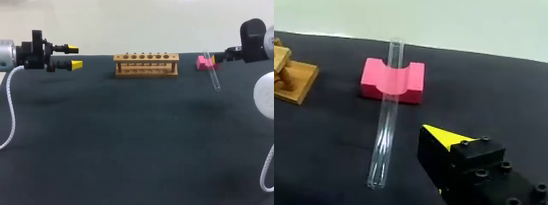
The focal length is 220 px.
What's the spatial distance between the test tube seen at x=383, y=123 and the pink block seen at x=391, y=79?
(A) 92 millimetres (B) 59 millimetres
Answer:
(B)
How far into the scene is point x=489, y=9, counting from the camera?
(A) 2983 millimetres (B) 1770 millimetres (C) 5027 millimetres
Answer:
(B)
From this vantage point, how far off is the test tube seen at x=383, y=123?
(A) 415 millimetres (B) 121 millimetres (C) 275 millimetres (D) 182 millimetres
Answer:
(C)
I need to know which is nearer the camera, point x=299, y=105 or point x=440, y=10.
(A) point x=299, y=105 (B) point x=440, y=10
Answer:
(A)
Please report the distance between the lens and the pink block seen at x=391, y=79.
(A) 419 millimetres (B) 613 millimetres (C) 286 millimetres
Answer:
(C)
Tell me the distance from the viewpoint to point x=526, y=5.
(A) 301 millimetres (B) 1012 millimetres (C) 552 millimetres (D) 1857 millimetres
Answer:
(D)
